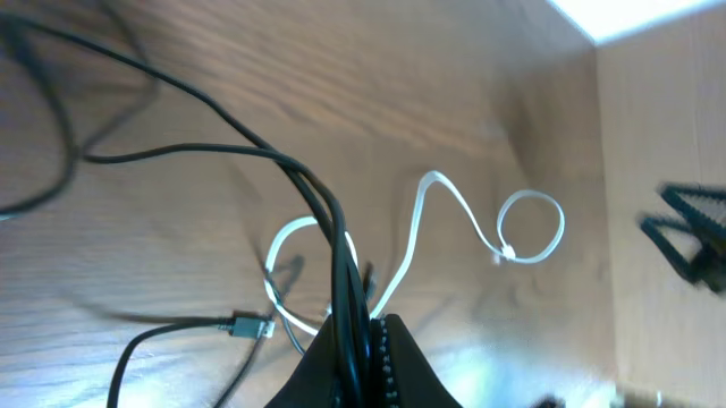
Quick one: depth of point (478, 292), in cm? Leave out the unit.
48.8
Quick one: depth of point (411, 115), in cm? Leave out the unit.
42.4
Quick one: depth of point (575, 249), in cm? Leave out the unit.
72.4
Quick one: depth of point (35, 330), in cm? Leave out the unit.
20.1
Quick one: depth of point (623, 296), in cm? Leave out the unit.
83.7
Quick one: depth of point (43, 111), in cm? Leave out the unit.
20.9
